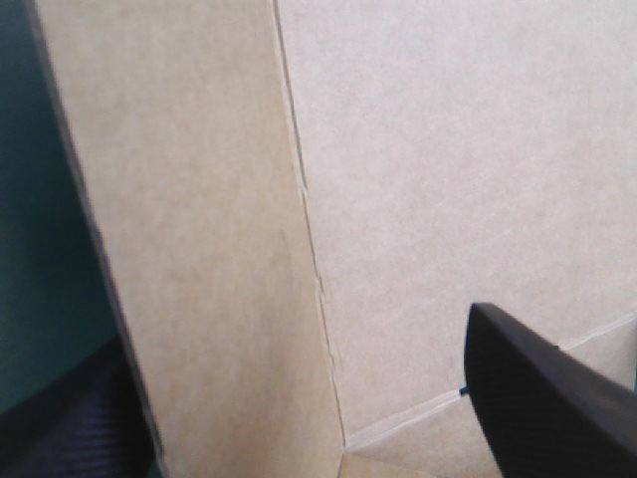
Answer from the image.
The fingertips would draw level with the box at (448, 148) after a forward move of 9.0 centimetres.
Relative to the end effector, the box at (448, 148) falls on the right.
